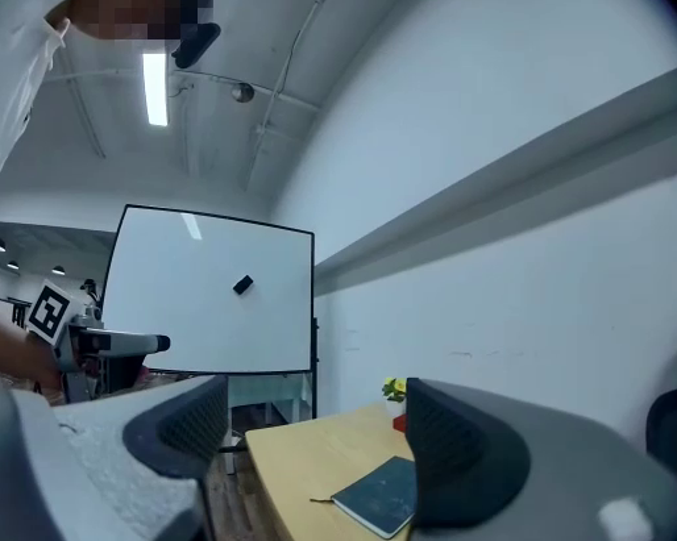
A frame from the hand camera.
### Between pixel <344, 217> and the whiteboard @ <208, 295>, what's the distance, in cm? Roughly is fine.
83 cm.

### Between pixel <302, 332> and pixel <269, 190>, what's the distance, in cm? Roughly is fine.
252 cm.

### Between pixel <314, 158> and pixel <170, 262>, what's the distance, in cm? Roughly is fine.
137 cm.

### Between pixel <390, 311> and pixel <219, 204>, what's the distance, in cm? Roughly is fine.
284 cm.

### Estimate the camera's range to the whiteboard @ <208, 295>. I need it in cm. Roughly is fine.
90 cm.

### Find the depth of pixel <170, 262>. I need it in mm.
832 mm.

